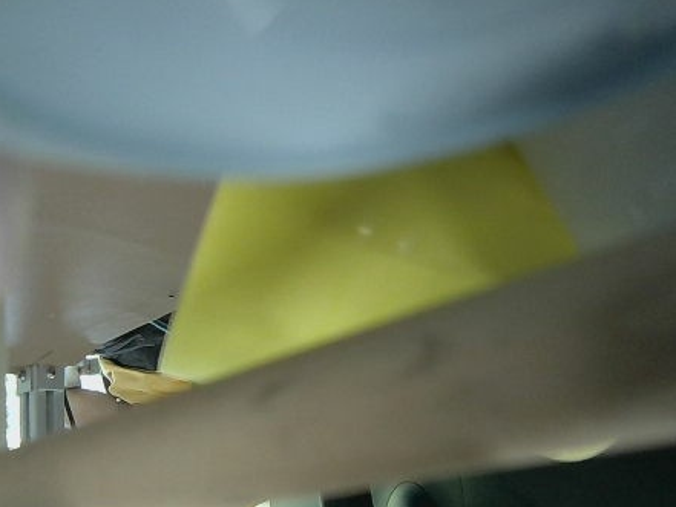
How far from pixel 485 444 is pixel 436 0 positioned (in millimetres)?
67

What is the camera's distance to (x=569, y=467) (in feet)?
1.506

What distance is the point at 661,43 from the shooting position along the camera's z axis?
0.338 ft

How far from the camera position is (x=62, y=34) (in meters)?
0.110

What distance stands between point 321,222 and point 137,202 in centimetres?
27.5

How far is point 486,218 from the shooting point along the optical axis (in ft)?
0.408

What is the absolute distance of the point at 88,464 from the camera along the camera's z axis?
0.251 ft

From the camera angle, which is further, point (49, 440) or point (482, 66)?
point (482, 66)

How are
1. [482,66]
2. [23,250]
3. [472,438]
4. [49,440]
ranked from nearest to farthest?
[472,438], [49,440], [482,66], [23,250]

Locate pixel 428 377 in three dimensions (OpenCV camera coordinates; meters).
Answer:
(0.008, 0.011, 0.062)

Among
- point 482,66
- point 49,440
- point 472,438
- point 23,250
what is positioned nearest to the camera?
point 472,438

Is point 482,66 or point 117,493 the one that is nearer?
point 117,493

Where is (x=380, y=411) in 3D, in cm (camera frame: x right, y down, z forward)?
(0.4, 1.4, 6.1)

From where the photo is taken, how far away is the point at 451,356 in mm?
62

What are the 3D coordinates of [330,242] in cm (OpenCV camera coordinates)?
(-0.1, -0.2, 12.7)

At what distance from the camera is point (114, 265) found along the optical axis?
1.483ft

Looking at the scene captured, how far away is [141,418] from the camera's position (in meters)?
0.074

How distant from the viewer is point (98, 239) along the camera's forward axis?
412 millimetres

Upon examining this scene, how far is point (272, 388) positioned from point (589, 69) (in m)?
0.071

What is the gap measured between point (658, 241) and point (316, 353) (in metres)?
0.033

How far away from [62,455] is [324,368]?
0.037 meters

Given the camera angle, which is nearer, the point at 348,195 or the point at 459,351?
the point at 459,351

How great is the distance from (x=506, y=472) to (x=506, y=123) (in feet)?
1.414
